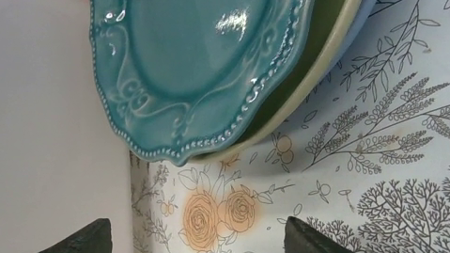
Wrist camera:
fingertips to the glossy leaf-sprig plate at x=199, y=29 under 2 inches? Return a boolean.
False
